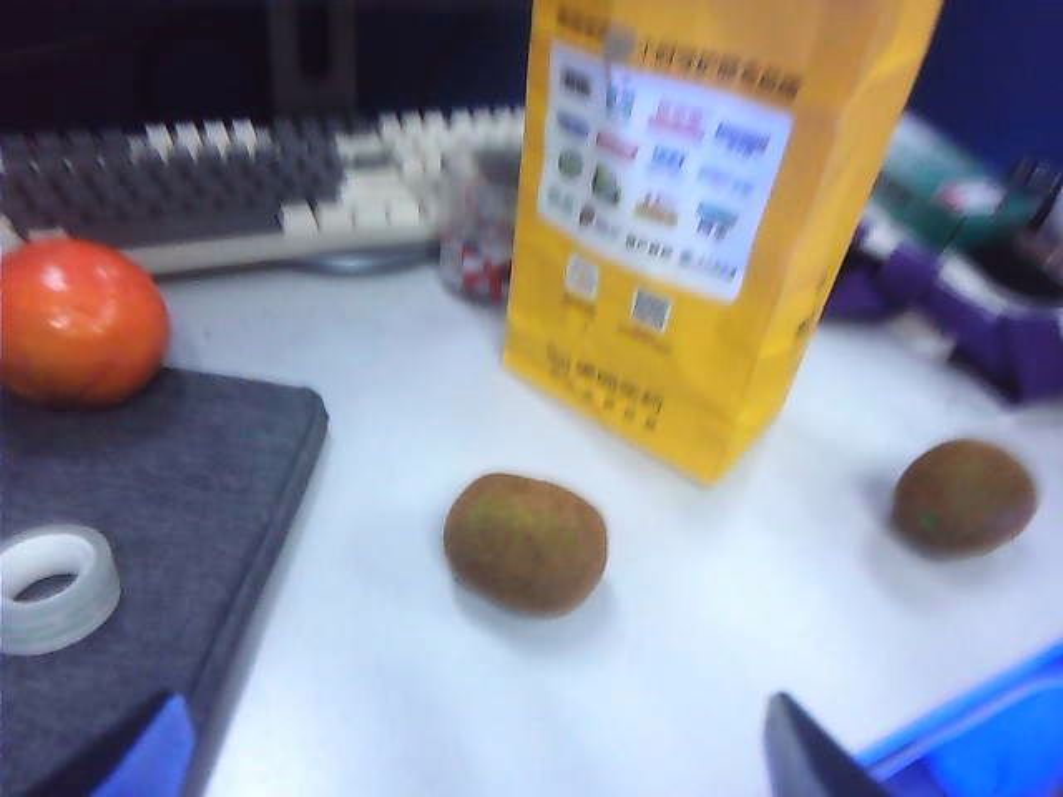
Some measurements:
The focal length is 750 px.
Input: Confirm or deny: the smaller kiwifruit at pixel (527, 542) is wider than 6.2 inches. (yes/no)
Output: no
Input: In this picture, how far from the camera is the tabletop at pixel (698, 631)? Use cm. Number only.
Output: 33.2
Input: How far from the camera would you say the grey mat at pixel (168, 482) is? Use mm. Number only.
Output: 326
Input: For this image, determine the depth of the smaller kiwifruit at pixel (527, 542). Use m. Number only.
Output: 0.299
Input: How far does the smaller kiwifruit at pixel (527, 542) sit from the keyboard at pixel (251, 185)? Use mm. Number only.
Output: 354
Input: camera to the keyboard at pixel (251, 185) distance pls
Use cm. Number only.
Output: 51.6
